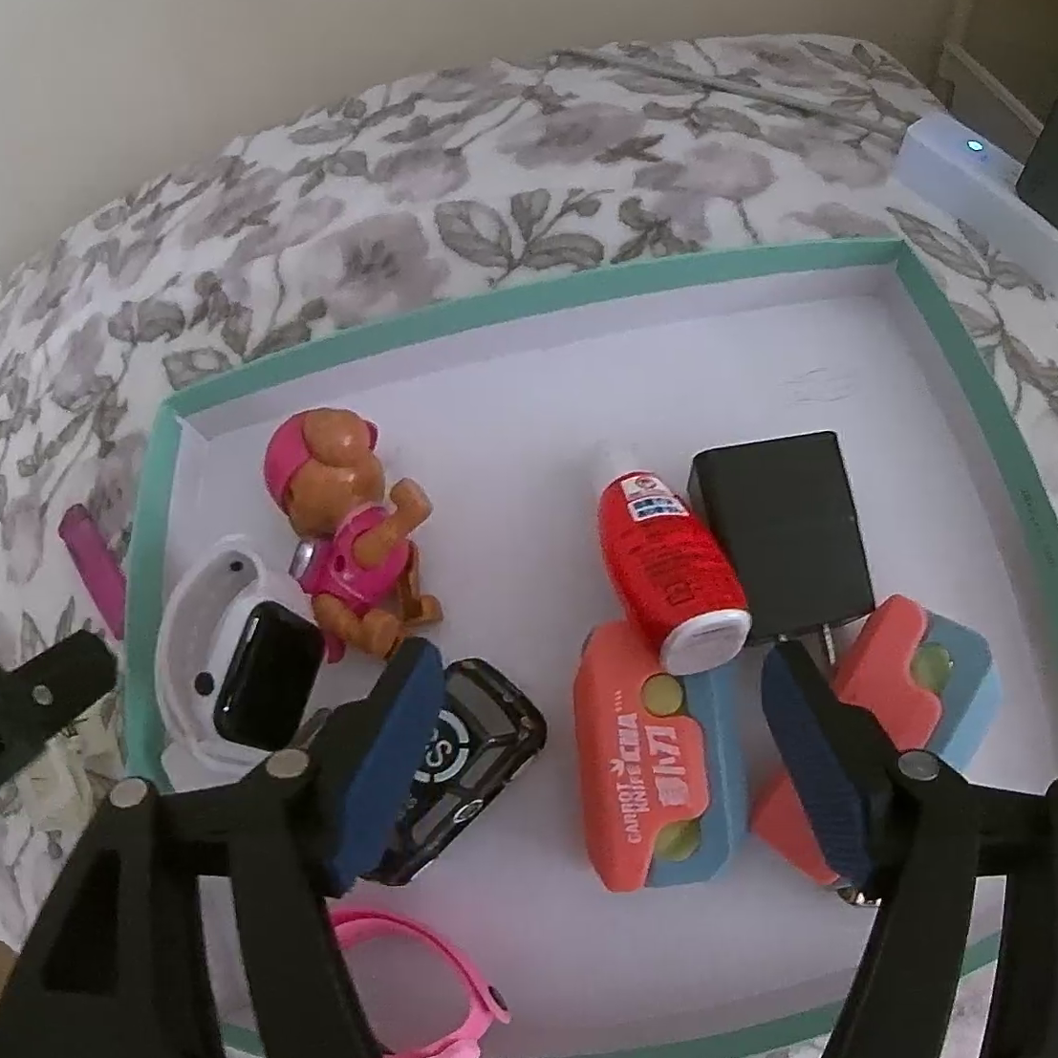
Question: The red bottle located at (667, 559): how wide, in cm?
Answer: 2.6 centimeters

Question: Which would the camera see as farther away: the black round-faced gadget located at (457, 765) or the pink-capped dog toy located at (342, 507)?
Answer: the pink-capped dog toy

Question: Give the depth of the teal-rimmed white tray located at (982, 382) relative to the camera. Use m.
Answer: 0.162 meters

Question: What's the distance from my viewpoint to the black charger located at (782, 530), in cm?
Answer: 14.3 centimeters

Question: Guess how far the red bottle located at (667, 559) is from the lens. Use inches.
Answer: 5.1 inches

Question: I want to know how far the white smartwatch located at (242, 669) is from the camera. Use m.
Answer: 0.121 meters

